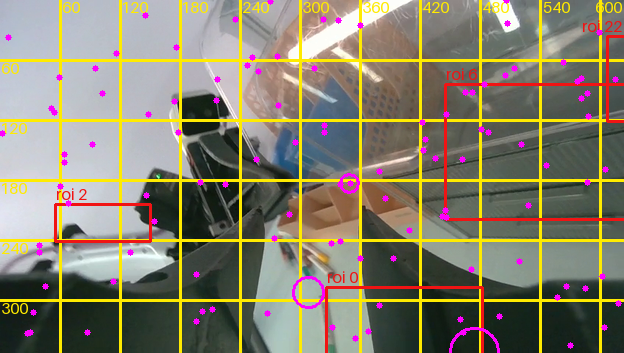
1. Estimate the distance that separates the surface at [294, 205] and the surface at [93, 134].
around 564 mm
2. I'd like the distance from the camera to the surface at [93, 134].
around 805 mm
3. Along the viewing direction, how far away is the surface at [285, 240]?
around 812 mm
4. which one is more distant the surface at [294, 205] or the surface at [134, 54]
the surface at [134, 54]
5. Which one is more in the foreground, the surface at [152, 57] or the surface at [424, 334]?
the surface at [424, 334]
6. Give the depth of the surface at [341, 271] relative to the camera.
around 573 mm
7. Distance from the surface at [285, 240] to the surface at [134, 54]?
around 629 mm
